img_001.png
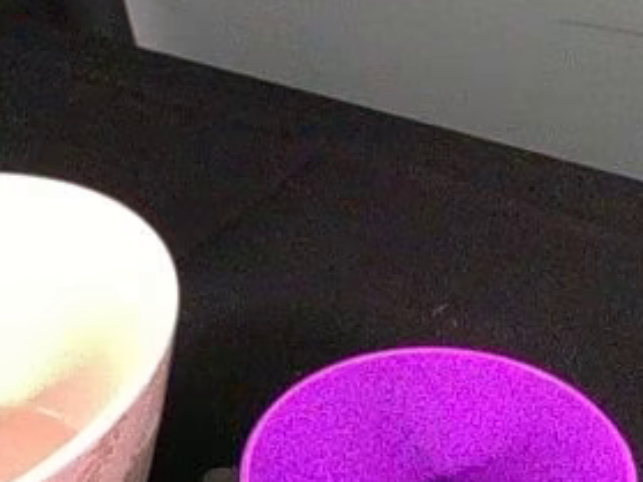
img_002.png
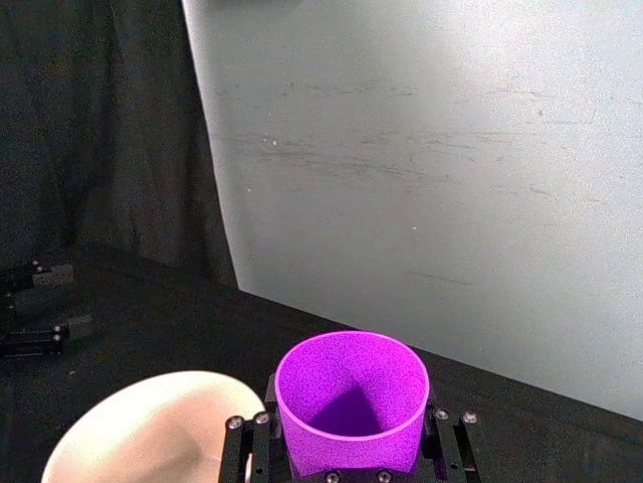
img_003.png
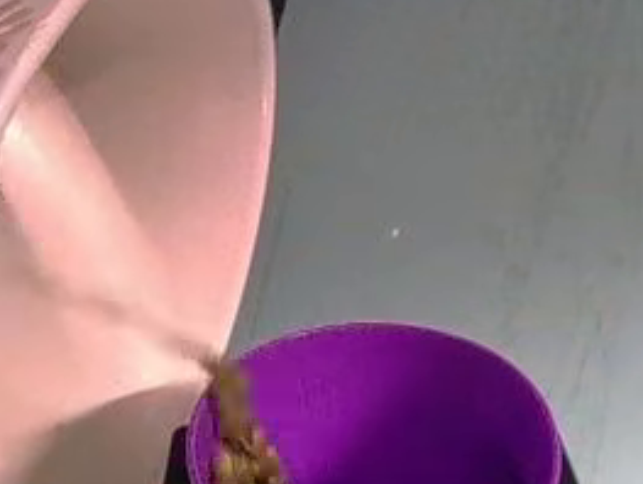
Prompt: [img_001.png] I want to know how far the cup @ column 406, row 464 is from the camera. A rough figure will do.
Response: I'd say 17 cm.

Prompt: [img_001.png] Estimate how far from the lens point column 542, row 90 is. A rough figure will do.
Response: Around 71 cm.

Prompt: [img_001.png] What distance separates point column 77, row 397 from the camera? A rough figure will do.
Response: I'd estimate 26 cm.

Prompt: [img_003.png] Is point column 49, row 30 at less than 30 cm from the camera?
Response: yes

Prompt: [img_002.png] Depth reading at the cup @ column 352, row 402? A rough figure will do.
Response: About 16 cm from the camera.

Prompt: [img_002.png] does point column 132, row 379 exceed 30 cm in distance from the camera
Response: yes

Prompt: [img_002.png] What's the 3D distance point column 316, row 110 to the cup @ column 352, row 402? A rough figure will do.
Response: roughly 68 cm

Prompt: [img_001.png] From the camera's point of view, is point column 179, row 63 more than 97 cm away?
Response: no

